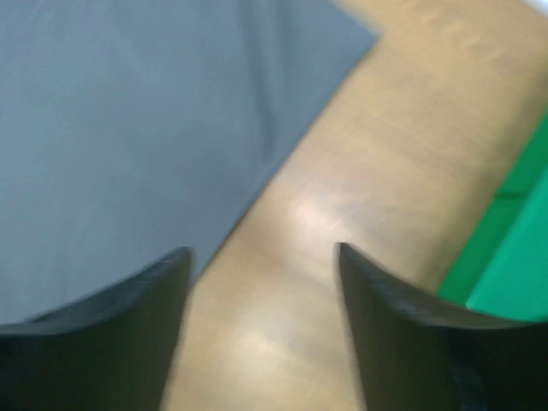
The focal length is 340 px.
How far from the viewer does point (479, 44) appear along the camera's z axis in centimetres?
29.2

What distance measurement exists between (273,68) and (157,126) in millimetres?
109

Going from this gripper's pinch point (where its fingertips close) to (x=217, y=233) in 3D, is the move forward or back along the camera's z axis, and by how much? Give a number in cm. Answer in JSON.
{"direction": "forward", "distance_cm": 14.0}

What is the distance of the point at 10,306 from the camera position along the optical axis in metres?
0.283

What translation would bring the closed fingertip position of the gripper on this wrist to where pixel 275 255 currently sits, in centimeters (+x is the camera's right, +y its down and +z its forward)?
(0.5, 2.2, 14.3)

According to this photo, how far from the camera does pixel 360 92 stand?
0.288 meters

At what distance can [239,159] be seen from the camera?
11.27 inches

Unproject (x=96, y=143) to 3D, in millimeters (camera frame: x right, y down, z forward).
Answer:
(-149, -54, 280)

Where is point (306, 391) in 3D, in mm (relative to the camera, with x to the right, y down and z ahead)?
(28, 164, 301)

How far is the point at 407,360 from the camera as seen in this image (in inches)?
2.74

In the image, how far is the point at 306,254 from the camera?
294 mm

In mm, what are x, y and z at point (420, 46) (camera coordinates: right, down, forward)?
(125, -139, 289)

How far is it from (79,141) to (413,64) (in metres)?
0.290

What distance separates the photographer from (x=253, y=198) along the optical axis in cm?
28.9

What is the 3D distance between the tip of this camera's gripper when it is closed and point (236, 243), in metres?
0.144

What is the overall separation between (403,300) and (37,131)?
31.1cm

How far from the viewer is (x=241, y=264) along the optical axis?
0.292 m

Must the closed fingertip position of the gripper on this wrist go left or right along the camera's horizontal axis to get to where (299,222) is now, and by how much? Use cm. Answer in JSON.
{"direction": "right", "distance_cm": 2.5}

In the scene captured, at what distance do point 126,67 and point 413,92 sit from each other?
24.3cm

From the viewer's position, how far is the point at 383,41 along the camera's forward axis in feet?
0.942

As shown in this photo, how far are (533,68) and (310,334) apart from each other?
0.306 m

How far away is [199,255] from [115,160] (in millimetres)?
106
